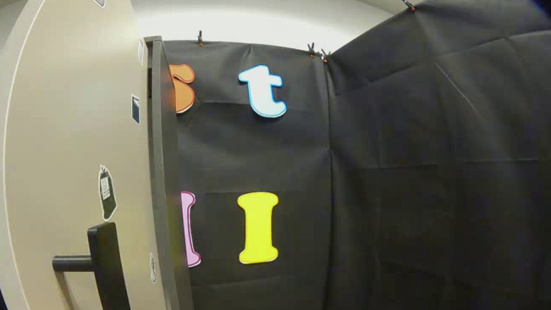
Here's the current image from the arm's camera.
As seen in the photo, which lies farther from the camera: the point at (393, 202) or the point at (430, 265)? the point at (393, 202)
What's the z-distance of the point at (351, 238) from the camera? 40.1 inches
Could you work out the distance between the point at (317, 213) and the point at (393, 202)? 12.9 inches
